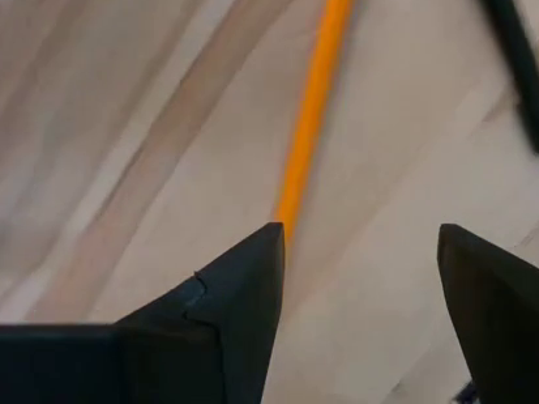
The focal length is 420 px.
Reaching the orange pencil at pixel (320, 77) means the fingers travel 0.5 inches left, 1.5 inches up and 1.6 inches forward.
